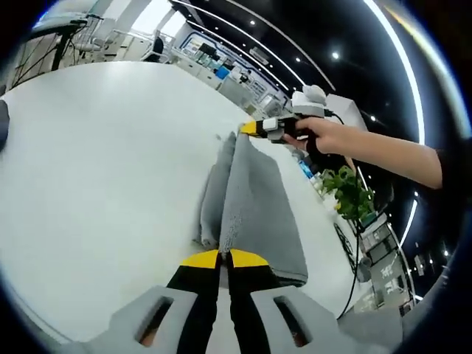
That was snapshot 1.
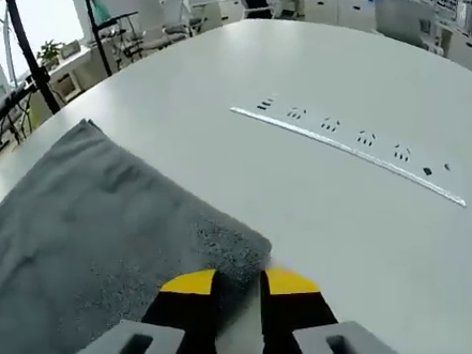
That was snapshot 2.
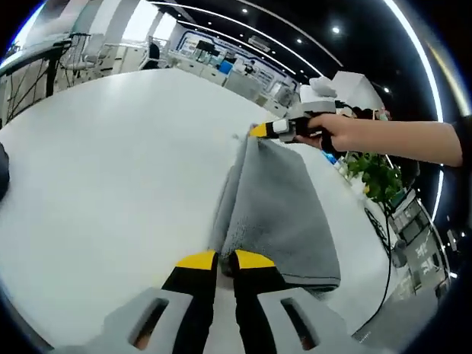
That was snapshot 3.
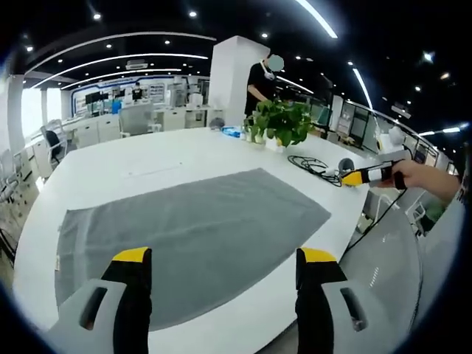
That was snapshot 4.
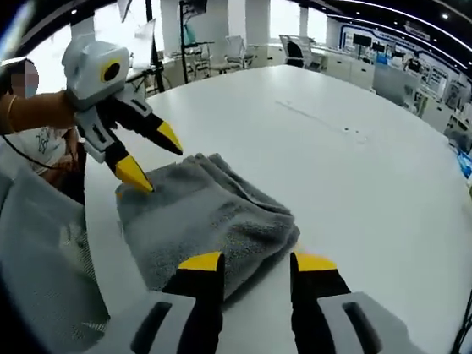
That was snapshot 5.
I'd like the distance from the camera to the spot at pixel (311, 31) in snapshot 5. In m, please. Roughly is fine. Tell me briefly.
Approximately 4.20 m.
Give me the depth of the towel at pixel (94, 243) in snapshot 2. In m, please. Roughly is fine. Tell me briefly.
0.16 m from the camera.
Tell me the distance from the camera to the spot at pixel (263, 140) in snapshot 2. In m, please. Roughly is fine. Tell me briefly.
Roughly 0.22 m from the viewpoint.
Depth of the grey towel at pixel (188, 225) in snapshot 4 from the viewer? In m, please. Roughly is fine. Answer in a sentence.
The camera is 0.33 m from the grey towel at pixel (188, 225) in snapshot 4.
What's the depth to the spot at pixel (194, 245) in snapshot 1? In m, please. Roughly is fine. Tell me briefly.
The depth is 0.14 m.
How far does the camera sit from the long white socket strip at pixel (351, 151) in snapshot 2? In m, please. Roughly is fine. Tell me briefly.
Its depth is about 0.19 m.
